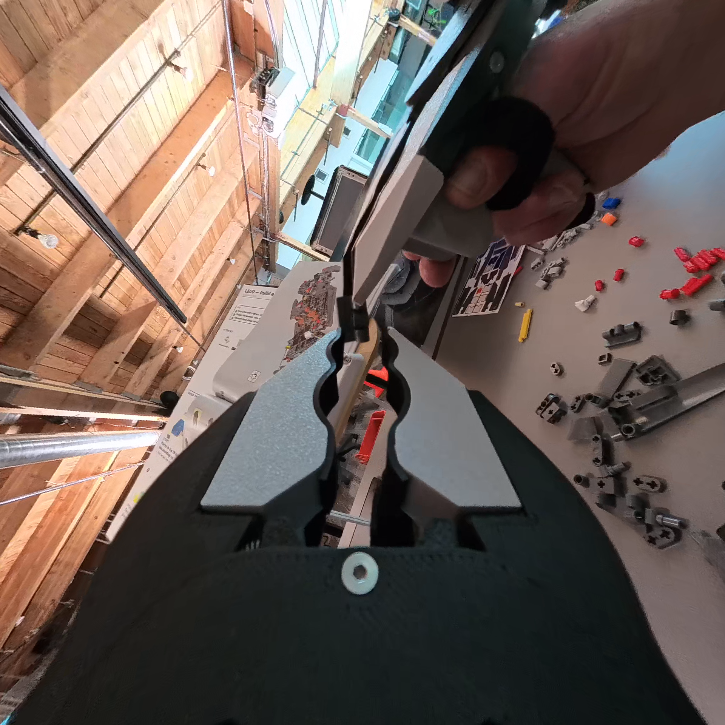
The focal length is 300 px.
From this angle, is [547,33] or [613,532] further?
[613,532]

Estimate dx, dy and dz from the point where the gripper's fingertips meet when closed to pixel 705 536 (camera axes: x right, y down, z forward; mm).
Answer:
(172, 103, 1)

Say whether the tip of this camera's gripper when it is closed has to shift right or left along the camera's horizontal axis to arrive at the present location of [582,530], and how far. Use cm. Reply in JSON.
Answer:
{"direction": "right", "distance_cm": 4.2}

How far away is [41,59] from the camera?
209.9cm

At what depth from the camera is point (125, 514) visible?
1.446 feet

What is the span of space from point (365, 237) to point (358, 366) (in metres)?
0.221

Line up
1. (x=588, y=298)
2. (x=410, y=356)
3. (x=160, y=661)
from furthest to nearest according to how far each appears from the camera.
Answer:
(x=588, y=298) → (x=410, y=356) → (x=160, y=661)

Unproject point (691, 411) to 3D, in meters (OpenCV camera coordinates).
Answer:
(0.196, 0.029, 0.181)

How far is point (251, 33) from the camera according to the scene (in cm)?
372.5

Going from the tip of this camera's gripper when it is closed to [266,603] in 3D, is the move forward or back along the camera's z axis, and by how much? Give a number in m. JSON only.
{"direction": "back", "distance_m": 0.106}

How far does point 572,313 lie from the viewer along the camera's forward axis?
0.302 metres

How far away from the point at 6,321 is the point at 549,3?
4052mm

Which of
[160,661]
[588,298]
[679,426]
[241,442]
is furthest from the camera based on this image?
[588,298]

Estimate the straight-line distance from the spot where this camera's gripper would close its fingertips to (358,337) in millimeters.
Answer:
6

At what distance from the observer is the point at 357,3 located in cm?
466.1

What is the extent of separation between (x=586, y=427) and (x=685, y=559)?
0.296ft

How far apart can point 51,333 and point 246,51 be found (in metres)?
4.161

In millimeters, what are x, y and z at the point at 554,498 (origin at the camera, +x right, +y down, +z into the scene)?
(41, 29, 64)

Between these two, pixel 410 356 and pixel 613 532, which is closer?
pixel 410 356

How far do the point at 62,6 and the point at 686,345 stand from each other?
3819mm

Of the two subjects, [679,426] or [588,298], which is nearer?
[679,426]

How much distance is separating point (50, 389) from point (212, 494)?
394.6 centimetres

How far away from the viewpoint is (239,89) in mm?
4014

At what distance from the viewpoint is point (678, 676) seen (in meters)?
0.143

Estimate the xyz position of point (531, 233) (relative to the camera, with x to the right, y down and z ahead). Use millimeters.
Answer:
(97, -74, 174)

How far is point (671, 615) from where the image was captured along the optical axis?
15.3 centimetres

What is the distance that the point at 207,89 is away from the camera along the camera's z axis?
3.770 metres
